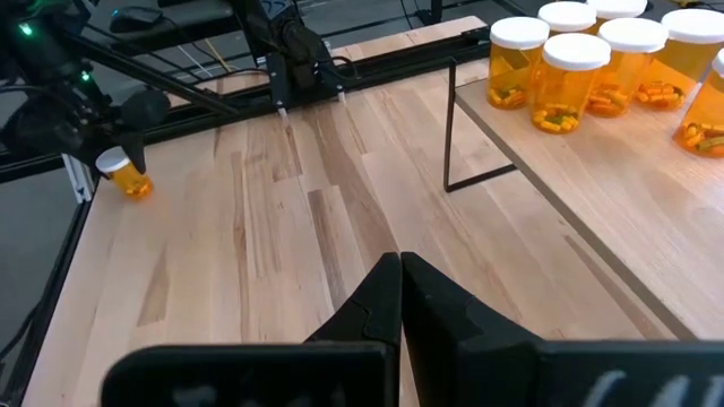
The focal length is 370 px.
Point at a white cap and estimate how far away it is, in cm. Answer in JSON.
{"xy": [518, 33], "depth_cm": 29.2}
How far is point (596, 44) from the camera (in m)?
0.26
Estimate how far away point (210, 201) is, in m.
0.52
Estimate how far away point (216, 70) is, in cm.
78.6
